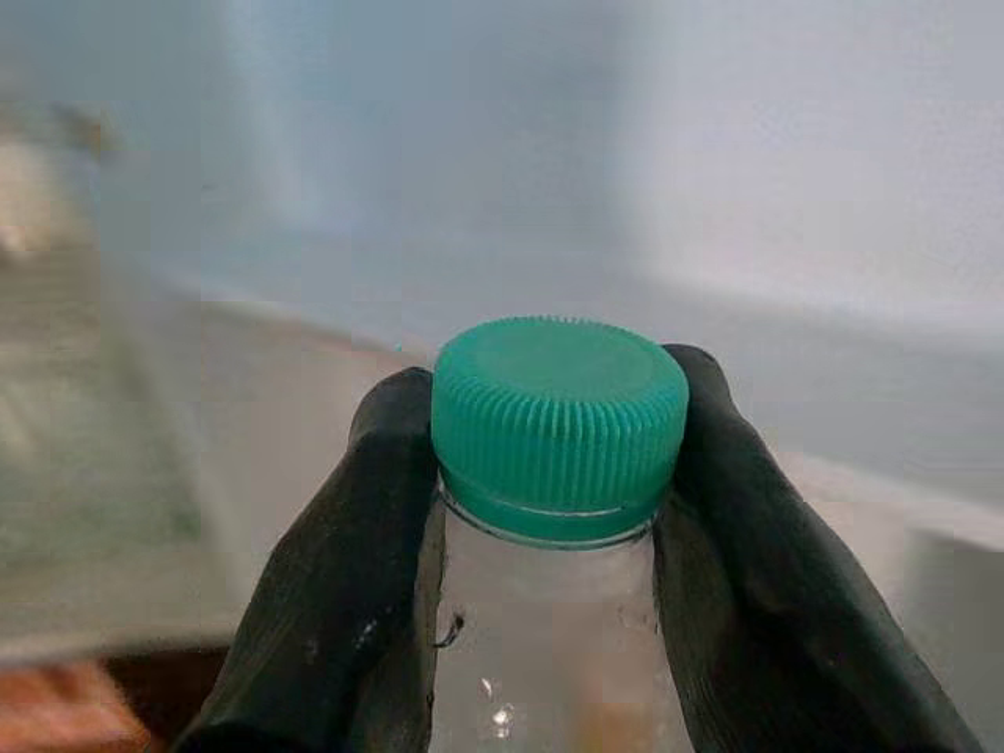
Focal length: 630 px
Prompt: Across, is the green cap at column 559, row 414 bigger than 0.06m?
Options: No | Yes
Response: No

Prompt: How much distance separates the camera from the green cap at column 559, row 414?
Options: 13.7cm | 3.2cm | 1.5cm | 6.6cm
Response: 6.6cm

